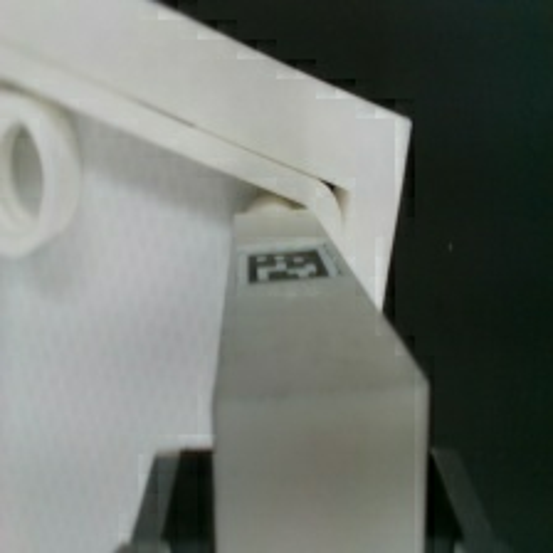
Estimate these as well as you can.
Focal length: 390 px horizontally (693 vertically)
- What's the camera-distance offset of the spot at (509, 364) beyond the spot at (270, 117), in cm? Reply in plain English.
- I'd say 4.9 centimeters.
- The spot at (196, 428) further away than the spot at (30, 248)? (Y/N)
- Y
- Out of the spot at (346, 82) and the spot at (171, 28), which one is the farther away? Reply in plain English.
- The spot at (346, 82) is the farther one.
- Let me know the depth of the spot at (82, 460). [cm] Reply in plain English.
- 18.7 centimeters or so.
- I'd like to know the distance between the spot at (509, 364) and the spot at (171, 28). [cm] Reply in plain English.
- About 18.3 centimeters, straight-line.
